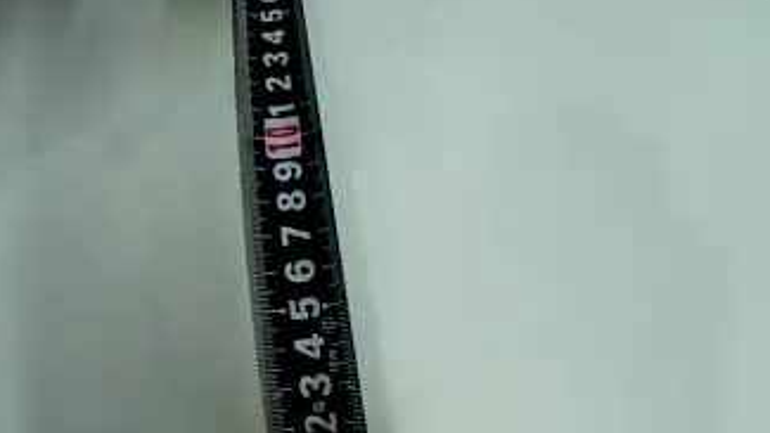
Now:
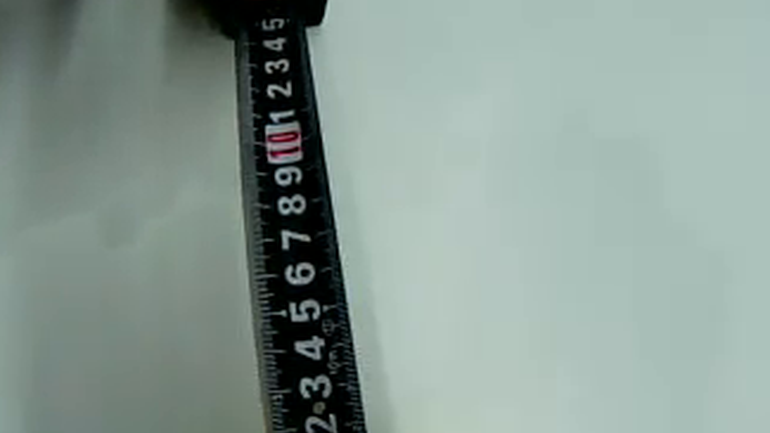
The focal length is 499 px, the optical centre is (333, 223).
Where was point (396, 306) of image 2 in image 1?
[385, 221]
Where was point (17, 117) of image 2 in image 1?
[24, 64]
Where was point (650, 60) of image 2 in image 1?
[630, 8]
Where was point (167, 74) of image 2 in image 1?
[168, 20]
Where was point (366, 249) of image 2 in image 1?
[355, 169]
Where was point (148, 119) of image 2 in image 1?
[150, 59]
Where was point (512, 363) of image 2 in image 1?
[499, 278]
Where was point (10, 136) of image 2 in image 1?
[17, 82]
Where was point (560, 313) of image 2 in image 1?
[545, 232]
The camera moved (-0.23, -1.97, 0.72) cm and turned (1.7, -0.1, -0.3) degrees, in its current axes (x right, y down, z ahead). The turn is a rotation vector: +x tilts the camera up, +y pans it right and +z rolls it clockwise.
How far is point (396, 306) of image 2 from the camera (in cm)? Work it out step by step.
In image 1: (385, 221)
Lens distortion: small
Corrected for the turn = (385, 221) rotated by (-1.7, 0.1, 0.3) degrees = (386, 236)
Parallax in y = 236 − 306 = -70 px
Pixels from centre = 236 − 223 = 13 px
Depth = (focal length × move down − pixels from centre × move ahead) / parallax = (499 × (-1.97) − 13 × 0.72) / (-70) = (-983.03 − 9.36) / (-70) = -992.39 / (-70) = 14.2 cm
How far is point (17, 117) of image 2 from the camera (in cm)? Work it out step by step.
In image 1: (24, 64)
Lens distortion: too large to triangulate
Depth ≈ 17.0 cm
